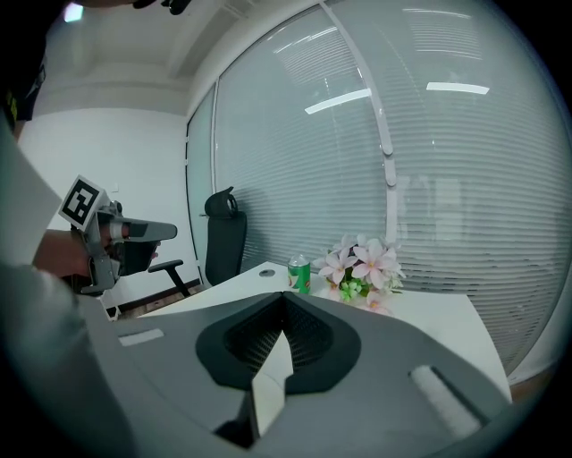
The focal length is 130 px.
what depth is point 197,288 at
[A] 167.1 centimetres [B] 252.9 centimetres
[A]

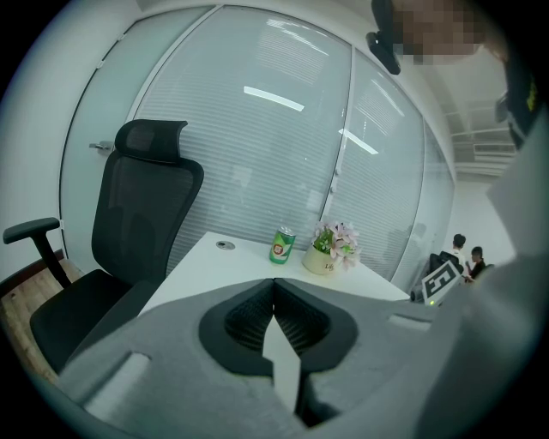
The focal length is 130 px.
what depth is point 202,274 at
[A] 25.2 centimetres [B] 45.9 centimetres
[A]

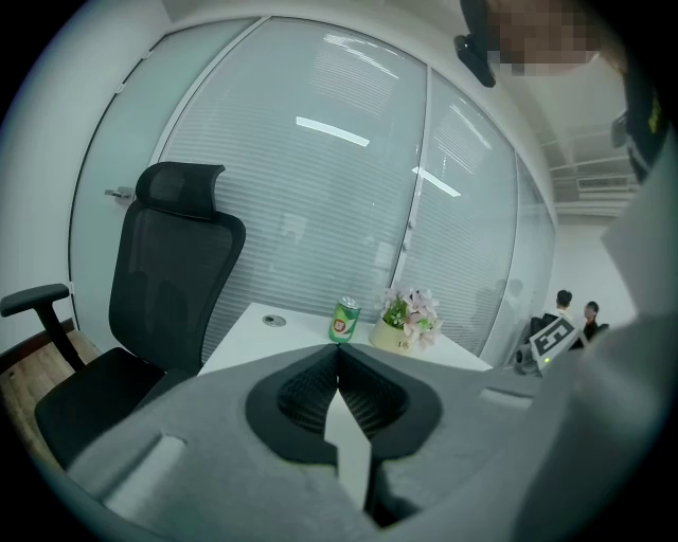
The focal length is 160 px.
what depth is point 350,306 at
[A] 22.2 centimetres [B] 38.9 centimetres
[B]

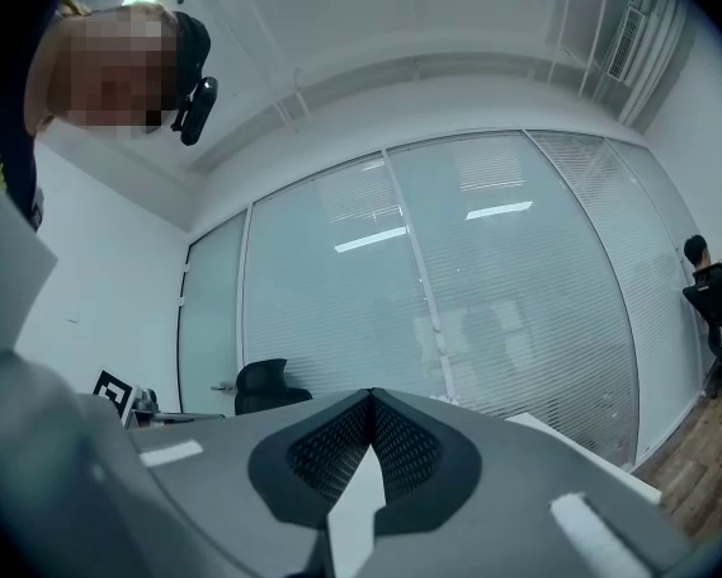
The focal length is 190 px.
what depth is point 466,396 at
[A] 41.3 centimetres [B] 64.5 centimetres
[B]

